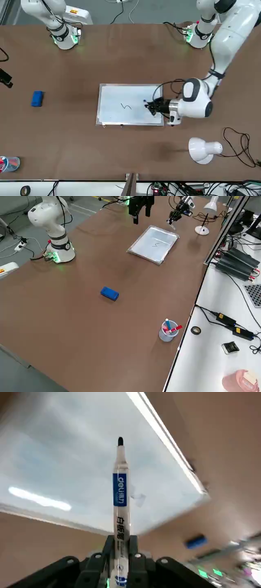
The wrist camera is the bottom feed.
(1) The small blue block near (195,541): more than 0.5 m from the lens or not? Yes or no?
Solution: Yes.
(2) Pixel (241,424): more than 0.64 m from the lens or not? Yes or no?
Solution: No.
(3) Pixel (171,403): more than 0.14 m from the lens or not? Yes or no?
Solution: Yes.
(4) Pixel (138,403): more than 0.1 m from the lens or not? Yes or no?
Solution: Yes.
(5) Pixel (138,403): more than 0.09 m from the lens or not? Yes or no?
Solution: Yes.
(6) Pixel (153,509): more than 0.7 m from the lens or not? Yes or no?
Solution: No.
